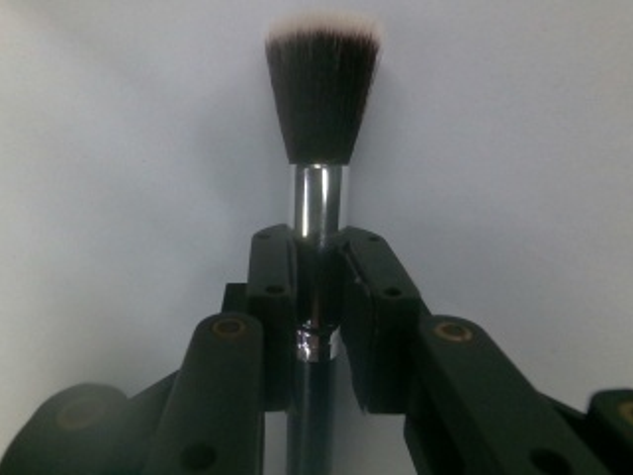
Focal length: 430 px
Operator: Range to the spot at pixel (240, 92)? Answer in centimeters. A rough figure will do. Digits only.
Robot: 11
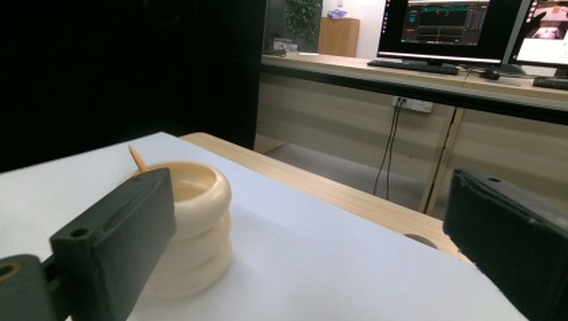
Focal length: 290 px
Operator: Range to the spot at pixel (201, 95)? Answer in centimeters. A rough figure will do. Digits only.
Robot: 119
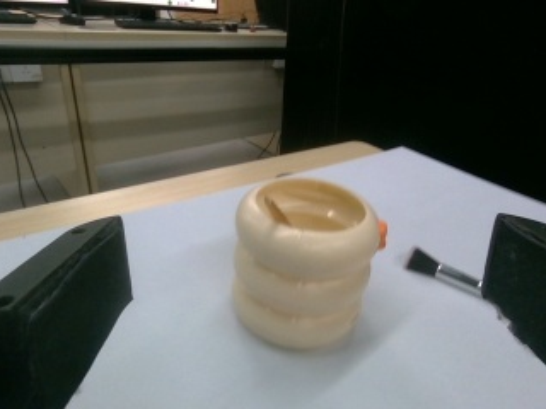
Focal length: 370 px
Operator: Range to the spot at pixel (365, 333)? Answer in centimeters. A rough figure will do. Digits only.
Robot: 29
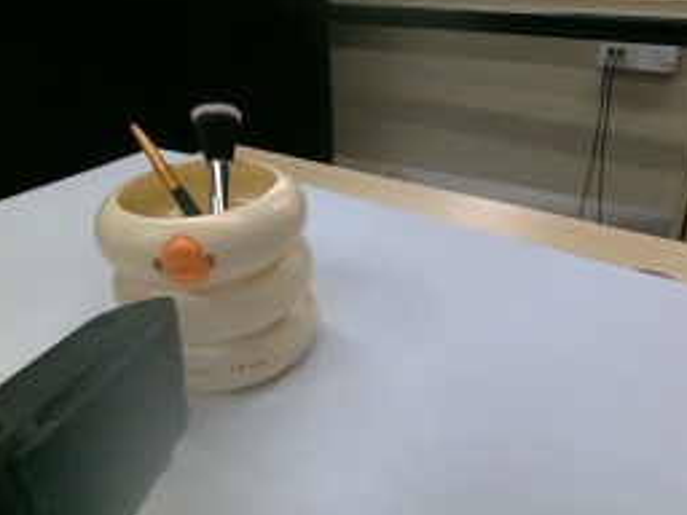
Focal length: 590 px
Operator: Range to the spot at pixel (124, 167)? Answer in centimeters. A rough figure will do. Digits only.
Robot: 65
